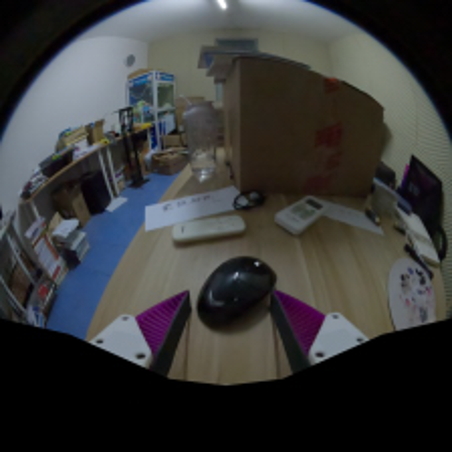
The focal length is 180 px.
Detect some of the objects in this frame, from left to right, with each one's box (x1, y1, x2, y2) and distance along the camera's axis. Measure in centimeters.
white paper sheet: [145, 186, 240, 232]; 35.5 cm
large cardboard box: [151, 147, 188, 176]; 235.1 cm
large cardboard box: [163, 133, 184, 147]; 274.8 cm
white remote control: [172, 216, 246, 242]; 28.6 cm
clear glass vase: [184, 101, 218, 182]; 37.1 cm
black computer mouse: [198, 256, 276, 327]; 17.3 cm
large cardboard box: [224, 56, 383, 196]; 30.1 cm
black cable: [232, 190, 266, 210]; 36.5 cm
white air conditioner remote: [274, 196, 327, 234]; 30.6 cm
white paper sheet: [323, 200, 383, 236]; 33.7 cm

